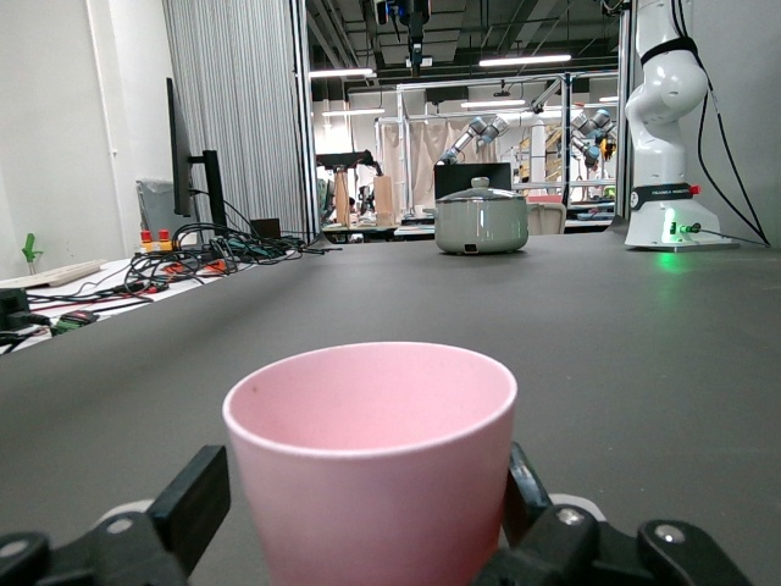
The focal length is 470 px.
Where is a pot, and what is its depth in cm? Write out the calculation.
Position in the image: (478, 220)
Opposite edges: (433, 216), (526, 216)
Apparent span = 526 - 433 = 93 px
Actual span ≈ 23.6 cm
Distance from the camera = focal length * actual span / apparent span = 470 * 23.6 / 93 = 119.3 cm
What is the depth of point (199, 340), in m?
0.511
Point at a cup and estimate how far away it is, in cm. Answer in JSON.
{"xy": [372, 475], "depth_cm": 10.2}
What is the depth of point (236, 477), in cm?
23.4
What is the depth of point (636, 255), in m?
1.011
